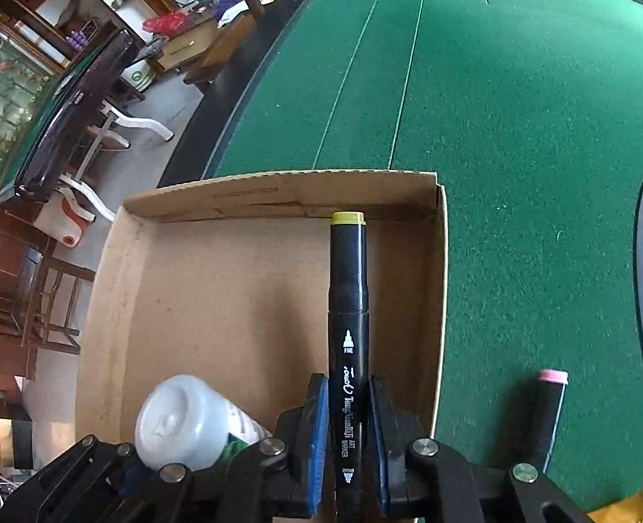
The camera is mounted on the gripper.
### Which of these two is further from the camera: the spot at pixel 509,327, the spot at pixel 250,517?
The spot at pixel 509,327

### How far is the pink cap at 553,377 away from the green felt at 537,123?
Around 147 millimeters

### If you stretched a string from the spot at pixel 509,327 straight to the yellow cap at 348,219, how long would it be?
Around 87 millimeters

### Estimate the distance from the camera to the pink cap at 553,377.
Around 104 millimeters

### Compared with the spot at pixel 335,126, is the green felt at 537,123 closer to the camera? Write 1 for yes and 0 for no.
1

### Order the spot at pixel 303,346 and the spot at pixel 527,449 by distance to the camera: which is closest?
The spot at pixel 527,449

